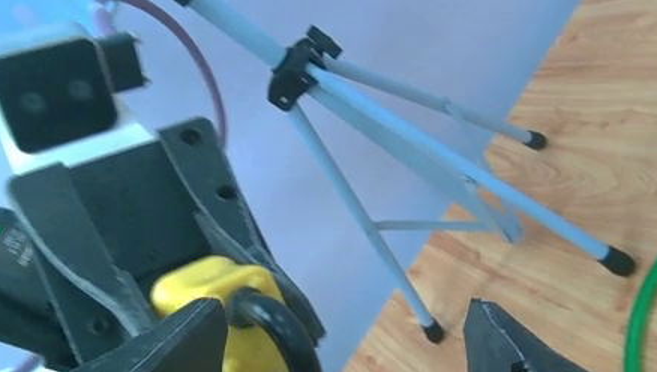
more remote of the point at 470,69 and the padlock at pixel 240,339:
the point at 470,69
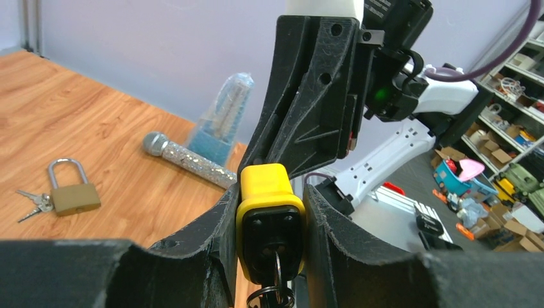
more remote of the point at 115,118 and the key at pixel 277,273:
the point at 115,118
